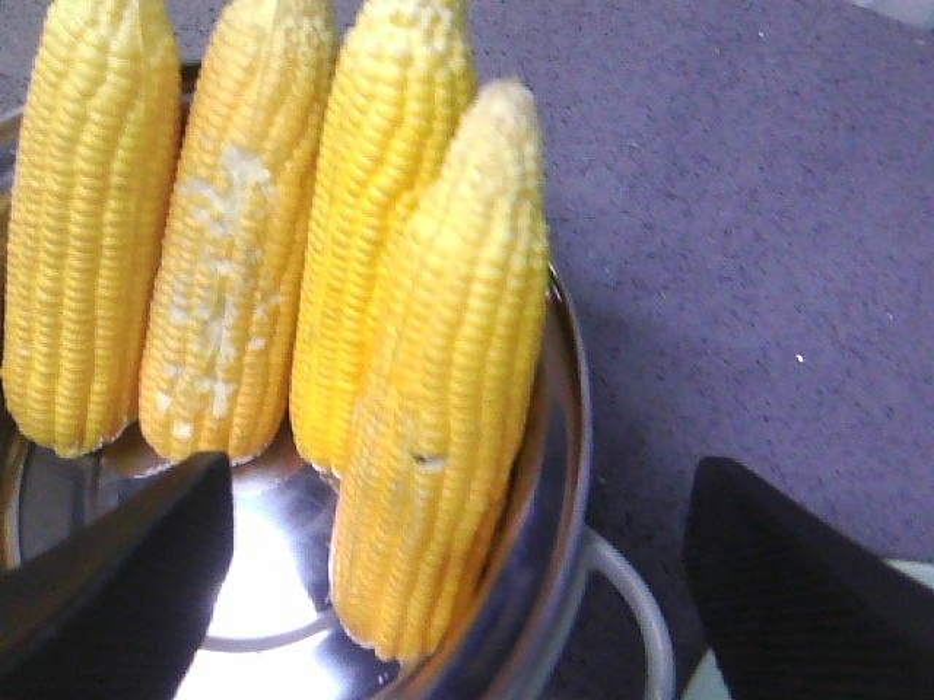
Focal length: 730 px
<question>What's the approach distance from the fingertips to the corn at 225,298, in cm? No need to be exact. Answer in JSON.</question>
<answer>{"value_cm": 12}</answer>
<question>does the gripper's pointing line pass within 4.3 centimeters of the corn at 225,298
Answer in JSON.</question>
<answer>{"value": false}</answer>
